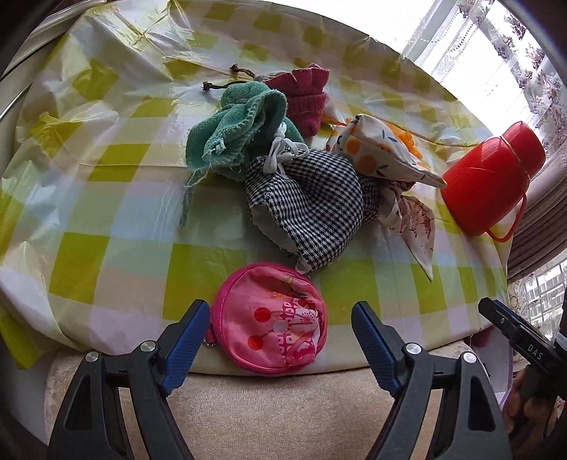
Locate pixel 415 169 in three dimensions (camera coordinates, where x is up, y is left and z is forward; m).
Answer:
(0.064, -0.117, 0.154)

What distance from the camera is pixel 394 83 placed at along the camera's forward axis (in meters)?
0.386

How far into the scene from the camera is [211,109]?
231 millimetres

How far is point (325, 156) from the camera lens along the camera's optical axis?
160 millimetres

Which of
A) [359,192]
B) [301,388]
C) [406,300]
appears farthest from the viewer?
[406,300]

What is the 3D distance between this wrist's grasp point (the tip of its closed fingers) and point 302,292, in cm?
1.6

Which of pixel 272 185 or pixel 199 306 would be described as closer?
pixel 199 306

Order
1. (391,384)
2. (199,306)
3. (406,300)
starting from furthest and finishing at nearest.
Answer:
(406,300), (199,306), (391,384)

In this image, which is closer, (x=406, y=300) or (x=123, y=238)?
(x=123, y=238)

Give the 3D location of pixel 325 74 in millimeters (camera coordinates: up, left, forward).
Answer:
(207, -56, 202)

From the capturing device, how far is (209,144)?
0.400 ft

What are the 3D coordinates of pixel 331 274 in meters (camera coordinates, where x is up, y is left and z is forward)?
(-0.024, -0.042, 0.170)

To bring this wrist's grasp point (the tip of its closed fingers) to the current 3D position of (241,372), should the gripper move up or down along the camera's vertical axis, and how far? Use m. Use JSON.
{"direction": "down", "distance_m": 0.048}

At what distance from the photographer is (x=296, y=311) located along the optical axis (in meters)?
0.124

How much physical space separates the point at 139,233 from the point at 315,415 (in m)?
0.184

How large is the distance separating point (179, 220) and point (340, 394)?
0.585 feet

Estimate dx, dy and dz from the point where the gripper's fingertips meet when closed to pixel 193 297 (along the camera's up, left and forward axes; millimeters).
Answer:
(-1, 57, 4)

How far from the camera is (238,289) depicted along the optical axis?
131 millimetres

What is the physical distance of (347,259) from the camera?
181 millimetres

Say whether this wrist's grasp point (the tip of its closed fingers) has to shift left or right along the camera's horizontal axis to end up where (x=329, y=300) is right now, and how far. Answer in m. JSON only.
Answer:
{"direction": "right", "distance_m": 0.038}

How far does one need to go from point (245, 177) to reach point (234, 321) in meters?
0.114

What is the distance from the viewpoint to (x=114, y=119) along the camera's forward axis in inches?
7.14

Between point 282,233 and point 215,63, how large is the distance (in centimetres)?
35.5

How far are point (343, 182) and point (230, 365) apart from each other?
0.485 ft

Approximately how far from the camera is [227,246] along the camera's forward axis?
158 mm

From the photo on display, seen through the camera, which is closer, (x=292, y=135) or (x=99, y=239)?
(x=99, y=239)

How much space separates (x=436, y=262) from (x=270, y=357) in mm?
228
